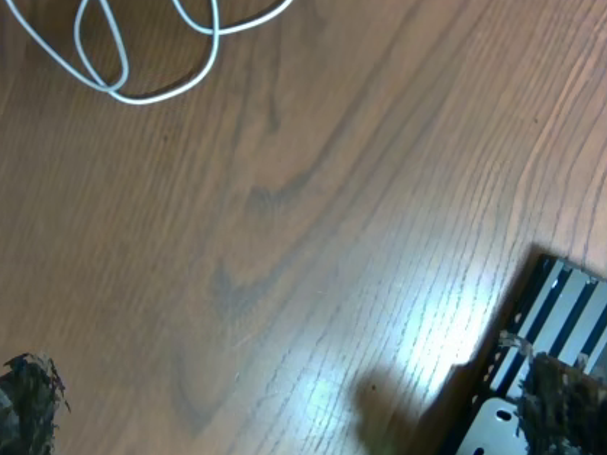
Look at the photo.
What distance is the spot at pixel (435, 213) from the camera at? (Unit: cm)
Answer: 34.1
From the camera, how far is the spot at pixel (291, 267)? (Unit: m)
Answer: 0.339
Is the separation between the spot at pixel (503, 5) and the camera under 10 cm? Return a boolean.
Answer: False
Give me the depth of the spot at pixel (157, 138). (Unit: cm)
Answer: 32.4
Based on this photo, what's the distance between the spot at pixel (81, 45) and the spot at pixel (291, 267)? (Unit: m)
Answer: 0.212
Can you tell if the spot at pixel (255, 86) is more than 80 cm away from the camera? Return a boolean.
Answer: False
